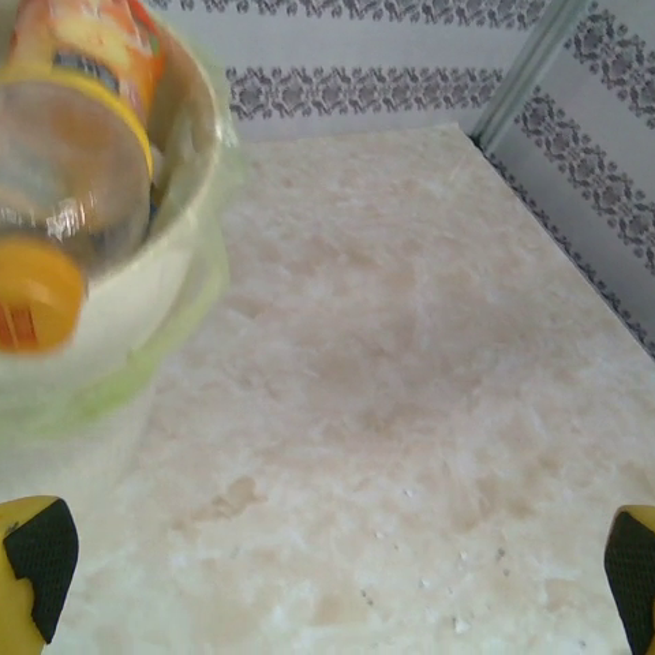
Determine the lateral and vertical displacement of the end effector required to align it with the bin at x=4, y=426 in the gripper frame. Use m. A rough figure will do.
0.12 left, 0.04 down
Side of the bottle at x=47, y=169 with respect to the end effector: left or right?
left
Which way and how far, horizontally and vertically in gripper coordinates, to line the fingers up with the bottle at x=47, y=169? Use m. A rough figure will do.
0.09 left, 0.04 up
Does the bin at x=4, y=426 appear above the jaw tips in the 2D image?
yes
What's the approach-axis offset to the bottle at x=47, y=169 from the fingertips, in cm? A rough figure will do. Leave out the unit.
11
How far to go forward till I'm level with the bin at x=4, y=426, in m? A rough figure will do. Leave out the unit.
0.09
